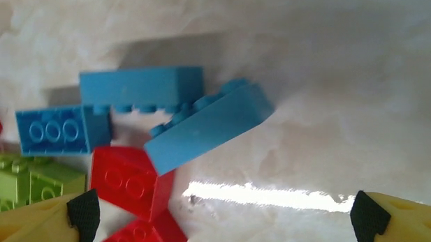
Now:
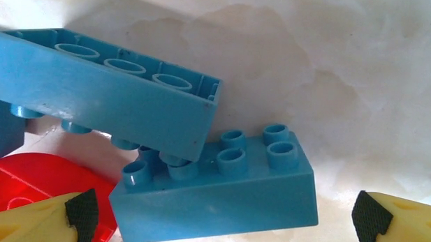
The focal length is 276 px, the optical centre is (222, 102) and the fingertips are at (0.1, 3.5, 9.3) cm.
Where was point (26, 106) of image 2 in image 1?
[99, 104]
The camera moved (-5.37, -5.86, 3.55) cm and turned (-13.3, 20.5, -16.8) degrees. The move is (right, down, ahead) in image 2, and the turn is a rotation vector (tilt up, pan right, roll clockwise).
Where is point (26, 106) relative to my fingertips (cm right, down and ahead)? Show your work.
Same point in image 1: (99, 104)
Lens distortion: small
Without the rotation = (99, 104) rotated by (13.3, -20.5, 16.8) degrees = (-41, -36)
Parallax in y = -36 - 106 = -142 px
Pixels from centre = -36 - 102 = -138 px
Depth = (focal length * move down - pixels from centre * move ahead) / parallax = (276 * (-5.86) - (-138) * 3.55) / (-142) = (-1617.36 - (-489.9)) / (-142) = -1127.46 / (-142) = 7.9 cm
Right of the camera = (x - centre x) * depth / focal length = (26 - 222) * 7.9 / 276 = -5.6 cm
Down from the camera = (y - centre y) * depth / focal length = (106 - 102) * 7.9 / 276 = 0.1 cm
Offset = (right, down, depth) - fingertips = (-5.6, 0.1, 7.9) - (0.1, 3.5, 9.3) = (-5.7, -3.4, -1.4) cm
Between the fingers? no
